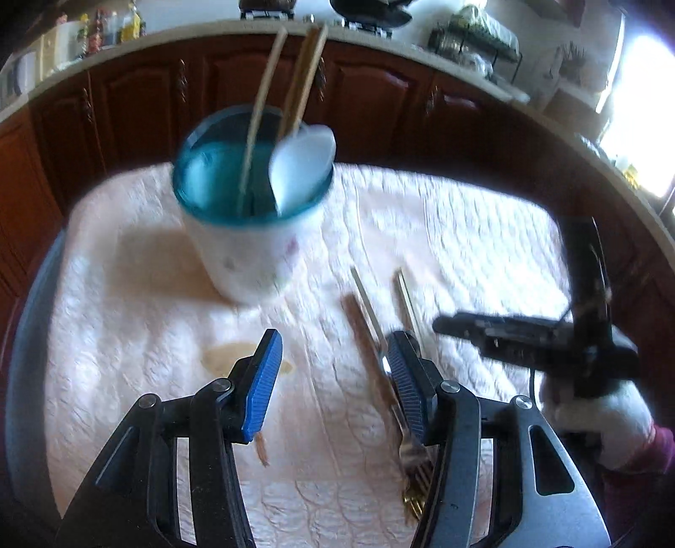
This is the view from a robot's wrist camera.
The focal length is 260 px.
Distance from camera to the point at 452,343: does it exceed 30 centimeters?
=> No
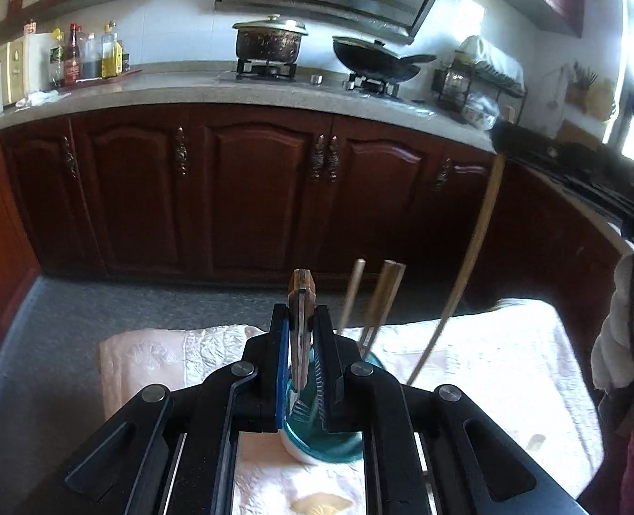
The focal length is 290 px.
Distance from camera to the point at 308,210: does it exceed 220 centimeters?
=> No
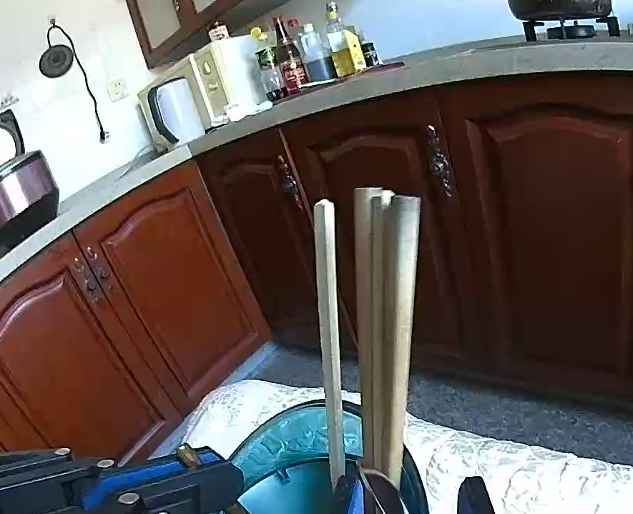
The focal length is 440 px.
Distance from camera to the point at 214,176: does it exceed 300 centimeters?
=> No
